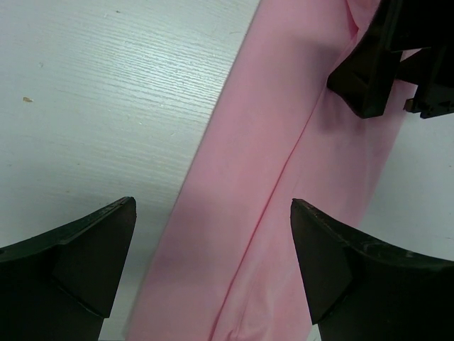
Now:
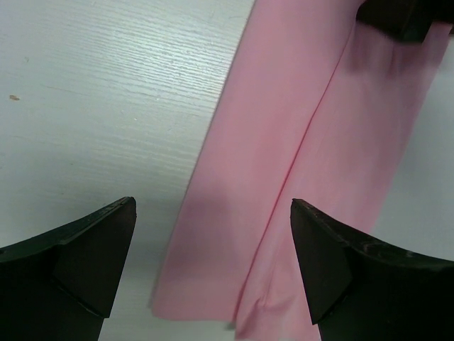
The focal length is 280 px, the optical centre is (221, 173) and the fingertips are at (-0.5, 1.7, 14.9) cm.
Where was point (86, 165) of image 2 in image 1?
[91, 166]
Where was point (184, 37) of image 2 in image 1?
[189, 49]
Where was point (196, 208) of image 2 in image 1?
[186, 211]
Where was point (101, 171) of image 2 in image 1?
[105, 171]
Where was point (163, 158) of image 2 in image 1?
[164, 161]
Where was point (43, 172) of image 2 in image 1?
[50, 171]
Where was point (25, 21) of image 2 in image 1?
[42, 30]
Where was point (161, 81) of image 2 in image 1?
[166, 88]
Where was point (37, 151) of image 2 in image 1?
[46, 151]
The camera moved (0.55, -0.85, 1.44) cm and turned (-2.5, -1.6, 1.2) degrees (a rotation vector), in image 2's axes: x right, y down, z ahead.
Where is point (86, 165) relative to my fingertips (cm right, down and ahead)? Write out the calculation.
Same point in image 1: (91, 166)
Lens distortion: small
Corrected for the turn = (91, 166) rotated by (2.5, 1.6, -1.2) degrees = (100, 157)
Parallax in x = 100 - 86 = 14 px
Pixels from centre = 100 - 221 = -121 px
Depth = (focal length * move right - pixels from centre * move ahead) / parallax = (280 * 0.55 - (-121) * 1.44) / 14 = (154 - (-174.24)) / 14 = 328.24 / 14 = 23.4 cm
Right of the camera = (x - centre x) * depth / focal length = (86 - 221) * 23.4 / 280 = -11.3 cm
Down from the camera = (y - centre y) * depth / focal length = (165 - 173) * 23.4 / 280 = -0.7 cm
From the fingertips = (right, down, depth) - fingertips = (-11.3, -0.7, 23.4) - (-0.5, 1.7, 14.9) = (-10.8, -2.4, 8.5) cm
Would the fingertips close on that exact spot? no
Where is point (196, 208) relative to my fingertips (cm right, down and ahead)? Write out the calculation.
Same point in image 1: (186, 211)
Lens distortion: small
Corrected for the turn = (186, 211) rotated by (2.5, 1.6, -1.2) degrees = (195, 199)
Parallax in y = 199 - 208 = -9 px, too small to triangulate
Estimated depth: about 25.6 cm
Right of the camera = (x - centre x) * depth / focal length = (196 - 221) * 25.6 / 280 = -2.3 cm
Down from the camera = (y - centre y) * depth / focal length = (208 - 173) * 25.6 / 280 = 3.2 cm
From the fingertips = (right, down, depth) - fingertips = (-2.3, 3.2, 25.6) - (-0.5, 1.7, 14.9) = (-1.8, 1.5, 10.7) cm
Would the fingertips close on that exact spot? no
